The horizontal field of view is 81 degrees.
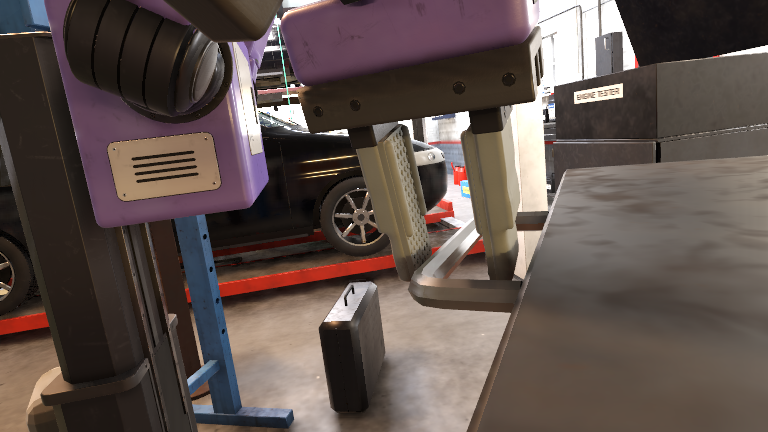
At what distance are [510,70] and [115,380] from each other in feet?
2.034

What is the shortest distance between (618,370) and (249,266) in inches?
145.98

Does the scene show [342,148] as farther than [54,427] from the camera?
Yes

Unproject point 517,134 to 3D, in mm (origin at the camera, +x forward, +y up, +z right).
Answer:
(2867, 517, 847)

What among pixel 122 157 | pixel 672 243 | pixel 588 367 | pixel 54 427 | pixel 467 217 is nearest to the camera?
pixel 588 367

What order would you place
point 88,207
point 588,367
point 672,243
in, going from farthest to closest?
point 88,207 > point 672,243 > point 588,367

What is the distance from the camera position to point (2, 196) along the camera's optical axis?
2920mm

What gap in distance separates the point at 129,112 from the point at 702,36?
7.019 ft

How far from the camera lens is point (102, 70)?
36.3cm

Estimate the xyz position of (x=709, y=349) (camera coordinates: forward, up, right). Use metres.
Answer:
(0.100, -0.029, 0.072)

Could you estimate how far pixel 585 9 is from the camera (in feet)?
16.220

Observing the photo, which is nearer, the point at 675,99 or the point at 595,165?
the point at 675,99

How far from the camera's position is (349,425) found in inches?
69.38

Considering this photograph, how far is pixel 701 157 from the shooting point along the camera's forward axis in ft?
5.244

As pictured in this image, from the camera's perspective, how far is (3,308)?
303.7cm

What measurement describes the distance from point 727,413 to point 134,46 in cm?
41.1

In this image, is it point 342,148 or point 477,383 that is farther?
point 342,148

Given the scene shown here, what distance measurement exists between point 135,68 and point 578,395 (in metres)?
0.392

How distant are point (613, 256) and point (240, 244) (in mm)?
3369

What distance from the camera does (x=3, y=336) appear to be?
321.2cm

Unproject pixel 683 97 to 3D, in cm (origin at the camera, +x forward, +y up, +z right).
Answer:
(154.7, 40.6, 102.6)

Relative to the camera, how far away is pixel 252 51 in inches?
33.64

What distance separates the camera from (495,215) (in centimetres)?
19.4
